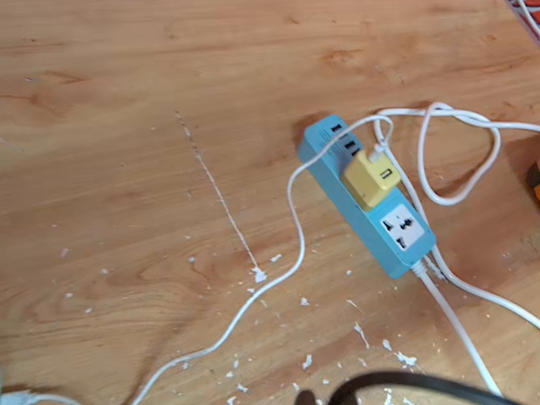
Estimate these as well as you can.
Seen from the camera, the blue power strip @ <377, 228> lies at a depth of 38 cm.
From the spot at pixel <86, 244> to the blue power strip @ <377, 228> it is 24 cm.
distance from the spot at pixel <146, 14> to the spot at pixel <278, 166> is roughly 22 cm
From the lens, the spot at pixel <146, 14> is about 47 cm away.
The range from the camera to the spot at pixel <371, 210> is 39 cm.
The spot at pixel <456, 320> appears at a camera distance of 37 cm.
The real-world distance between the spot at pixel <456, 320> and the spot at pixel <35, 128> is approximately 40 cm.
